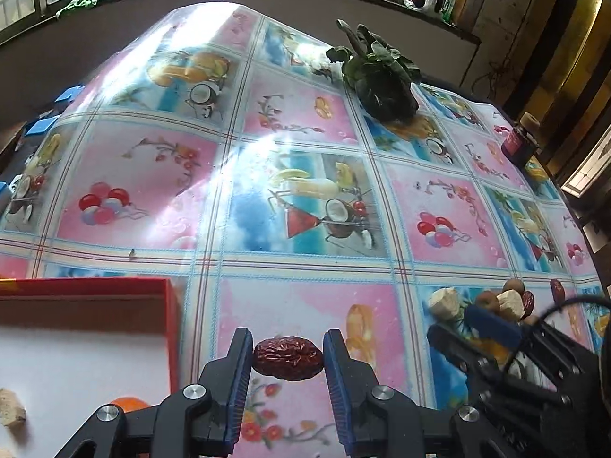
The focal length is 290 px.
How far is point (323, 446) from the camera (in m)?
0.154
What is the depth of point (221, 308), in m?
0.191
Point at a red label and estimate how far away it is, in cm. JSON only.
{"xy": [519, 141], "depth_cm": 33.5}
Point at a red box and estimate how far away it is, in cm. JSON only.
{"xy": [53, 287], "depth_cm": 15.1}
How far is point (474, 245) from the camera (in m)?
0.249
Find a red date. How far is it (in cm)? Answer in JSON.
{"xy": [287, 358], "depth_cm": 11.5}
